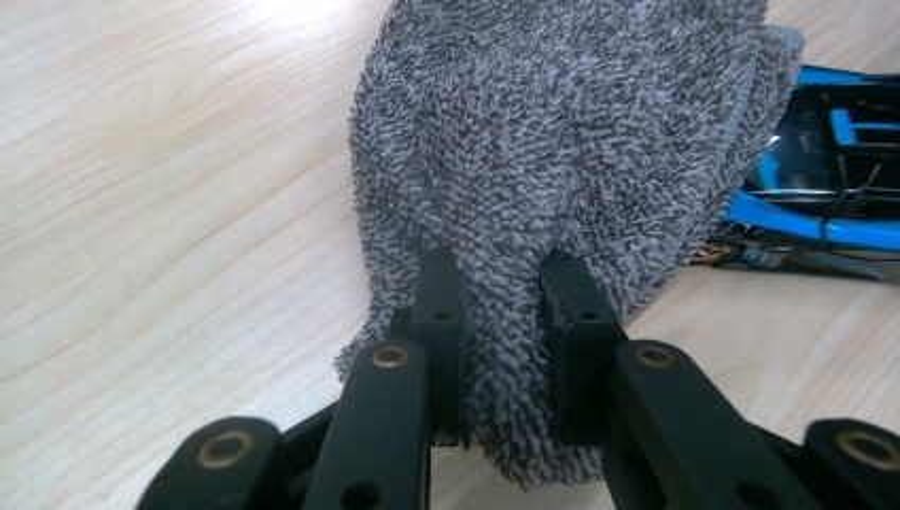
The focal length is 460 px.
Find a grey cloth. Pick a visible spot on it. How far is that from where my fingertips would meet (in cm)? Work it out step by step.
Where the fingertips would meet: at (489, 286), depth ≈ 11.4 cm
Grey cloth: at (563, 122), depth ≈ 11.6 cm
Forward = object depth - fingertip depth = 11.6 - 11.4 = 0.2 cm
Right of the fingertips ≈ 1.9 cm
Down from the fingertips ≈ -4.1 cm
Total distance = √(forward² + right² + down²) = √(0.2² + 1.9² + (-4.1)²) = 4.5 cm
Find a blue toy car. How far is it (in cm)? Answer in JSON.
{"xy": [811, 219], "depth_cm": 12.8}
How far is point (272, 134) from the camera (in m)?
0.150
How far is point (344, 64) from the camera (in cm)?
16.2
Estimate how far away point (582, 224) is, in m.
0.104
